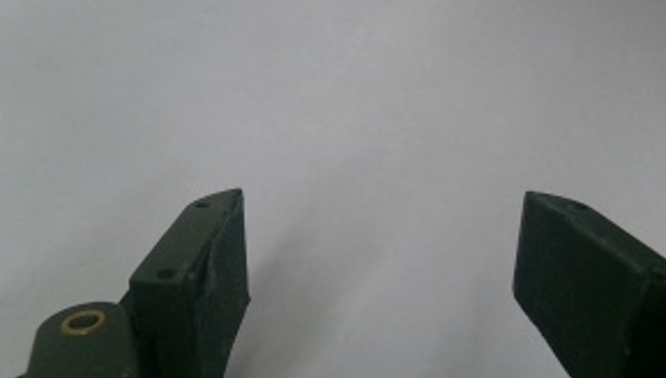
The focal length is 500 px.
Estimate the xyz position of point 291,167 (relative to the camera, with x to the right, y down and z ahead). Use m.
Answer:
(-0.012, -0.006, 0.150)

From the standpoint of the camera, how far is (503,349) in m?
0.14

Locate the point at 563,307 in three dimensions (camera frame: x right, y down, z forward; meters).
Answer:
(0.041, 0.021, 0.087)

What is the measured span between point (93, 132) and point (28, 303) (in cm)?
4.9

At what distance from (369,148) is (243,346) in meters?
0.07

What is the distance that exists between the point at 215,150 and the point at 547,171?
0.11 m

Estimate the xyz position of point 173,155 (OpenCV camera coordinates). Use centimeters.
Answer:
(-4.5, -0.9, 14.2)

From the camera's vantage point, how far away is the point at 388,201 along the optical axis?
0.15 meters

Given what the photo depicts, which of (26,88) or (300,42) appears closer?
(26,88)

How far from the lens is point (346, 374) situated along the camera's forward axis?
5.13 inches

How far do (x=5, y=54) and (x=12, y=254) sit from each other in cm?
5.9

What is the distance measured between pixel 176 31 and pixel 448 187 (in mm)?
98

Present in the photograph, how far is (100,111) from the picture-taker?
0.465 ft

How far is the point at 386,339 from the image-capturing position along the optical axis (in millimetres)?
136

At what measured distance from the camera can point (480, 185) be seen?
16.3 centimetres

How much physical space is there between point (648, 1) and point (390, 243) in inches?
6.63

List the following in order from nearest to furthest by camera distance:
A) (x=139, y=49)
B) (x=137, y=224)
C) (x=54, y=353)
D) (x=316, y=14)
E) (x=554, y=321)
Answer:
(x=54, y=353) < (x=554, y=321) < (x=137, y=224) < (x=139, y=49) < (x=316, y=14)

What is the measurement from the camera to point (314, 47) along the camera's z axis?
16.8 centimetres

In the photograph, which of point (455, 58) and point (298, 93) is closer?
point (298, 93)

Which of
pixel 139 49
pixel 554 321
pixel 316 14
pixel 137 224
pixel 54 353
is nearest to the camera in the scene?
pixel 54 353

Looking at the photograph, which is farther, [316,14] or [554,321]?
[316,14]

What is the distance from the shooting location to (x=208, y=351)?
75mm

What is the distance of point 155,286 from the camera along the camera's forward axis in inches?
2.68
